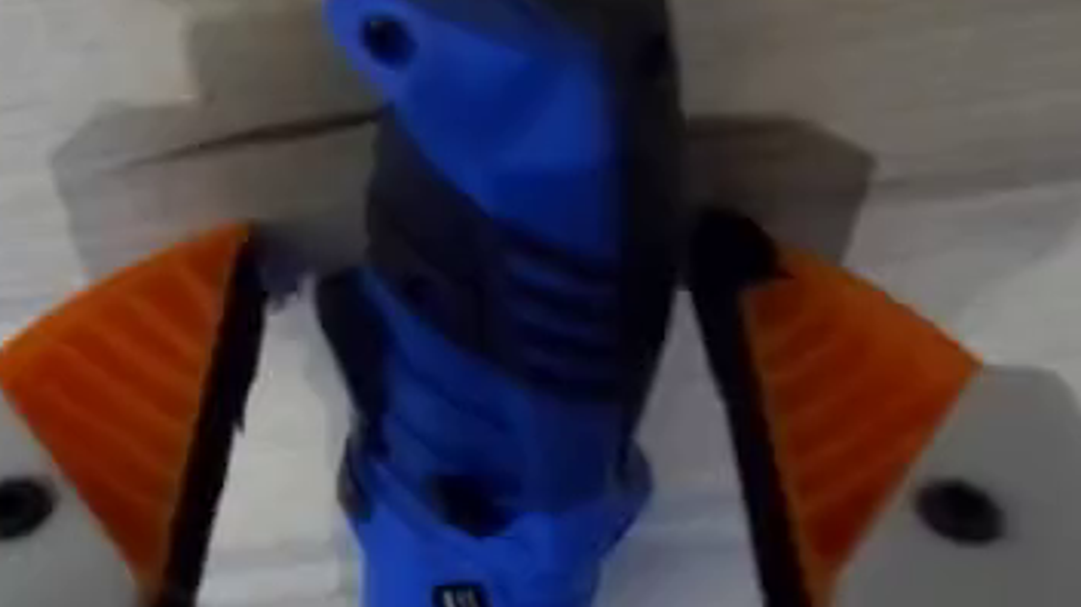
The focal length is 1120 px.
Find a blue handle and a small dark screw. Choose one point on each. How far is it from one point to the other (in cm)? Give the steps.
Blue handle: at (494, 320), depth ≈ 15.9 cm
Small dark screw: at (19, 507), depth ≈ 12.9 cm
Offset across the image ≈ 5.9 cm
Depth offset = 15.9 − 12.9 = 3.0 cm
Distance = √(offset across the image² + depth offset²) = √(5.9² + 3.0²) = 6.6 cm
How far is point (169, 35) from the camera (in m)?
0.170
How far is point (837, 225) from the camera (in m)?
0.195
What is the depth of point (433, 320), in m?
0.162
